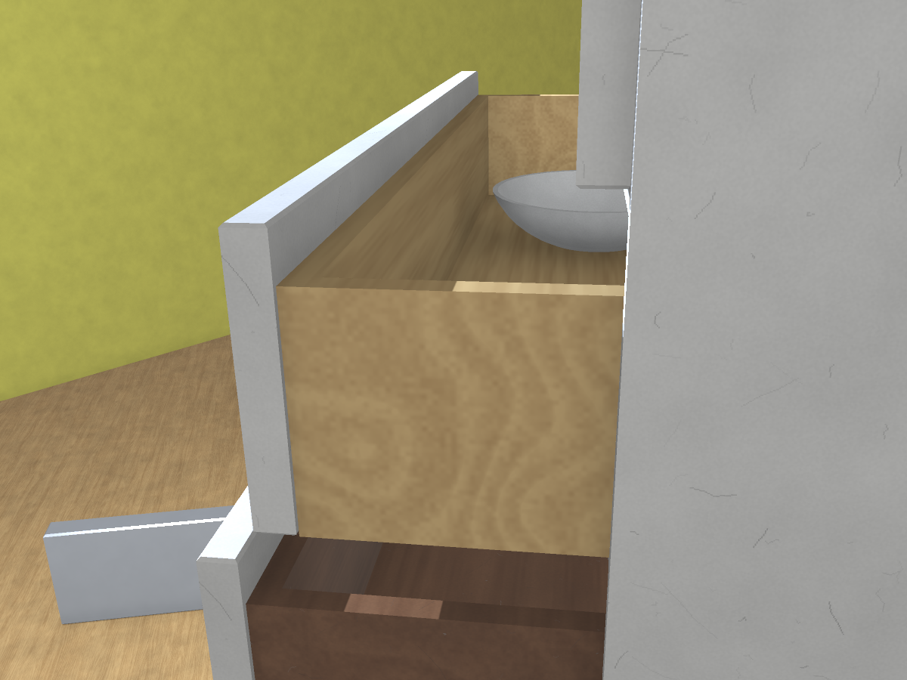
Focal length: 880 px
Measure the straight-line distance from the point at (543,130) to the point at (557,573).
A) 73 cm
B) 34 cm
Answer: B)
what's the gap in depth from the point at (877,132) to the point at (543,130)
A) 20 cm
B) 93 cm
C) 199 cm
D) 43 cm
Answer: D)
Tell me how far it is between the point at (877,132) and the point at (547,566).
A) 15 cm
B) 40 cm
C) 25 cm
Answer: C)
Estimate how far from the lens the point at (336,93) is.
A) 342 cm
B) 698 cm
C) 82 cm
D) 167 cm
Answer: A)
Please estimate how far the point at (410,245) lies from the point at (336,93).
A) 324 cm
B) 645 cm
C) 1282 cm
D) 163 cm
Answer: A)
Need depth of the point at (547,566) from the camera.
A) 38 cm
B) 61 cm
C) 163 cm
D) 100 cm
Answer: A)
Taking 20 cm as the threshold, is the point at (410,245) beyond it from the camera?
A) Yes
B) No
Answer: A)
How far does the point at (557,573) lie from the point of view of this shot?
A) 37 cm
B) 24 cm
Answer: A)
